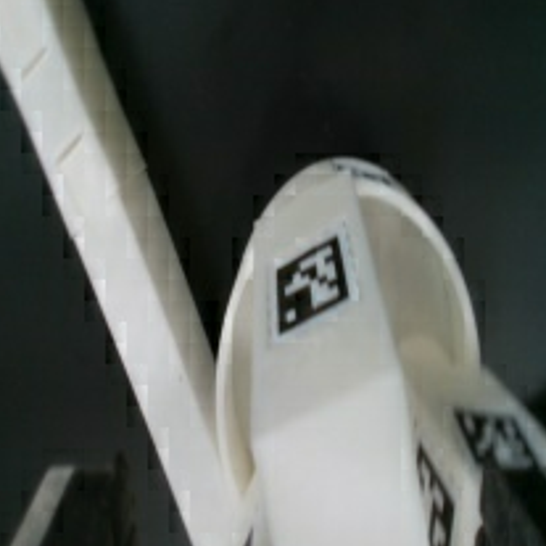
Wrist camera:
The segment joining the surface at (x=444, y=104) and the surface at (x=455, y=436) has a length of 8.3 centimetres.
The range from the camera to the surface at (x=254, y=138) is 17.8 centimetres.
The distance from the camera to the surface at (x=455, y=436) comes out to 12.4 centimetres.
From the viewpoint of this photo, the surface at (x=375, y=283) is 10.6 centimetres away.
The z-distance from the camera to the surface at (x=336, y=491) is 9.5 centimetres.
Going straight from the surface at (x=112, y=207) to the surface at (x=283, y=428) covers 9.2 centimetres.
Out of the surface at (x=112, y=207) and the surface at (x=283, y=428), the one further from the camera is the surface at (x=112, y=207).
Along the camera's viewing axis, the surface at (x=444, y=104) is 17.1 centimetres out.
